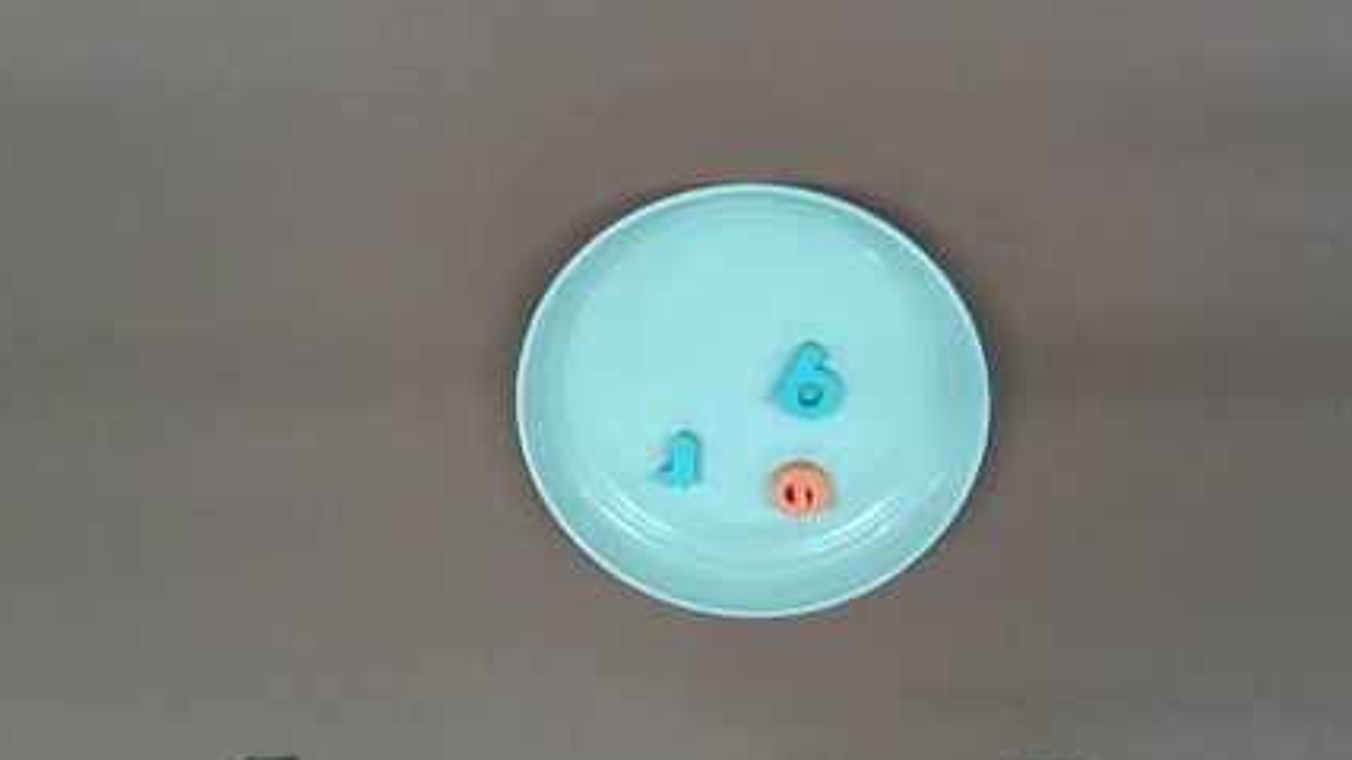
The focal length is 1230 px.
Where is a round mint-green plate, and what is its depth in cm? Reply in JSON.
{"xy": [672, 384], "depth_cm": 53.1}
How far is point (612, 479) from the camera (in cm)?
54.7
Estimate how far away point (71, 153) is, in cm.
50.6
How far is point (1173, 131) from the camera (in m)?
0.487
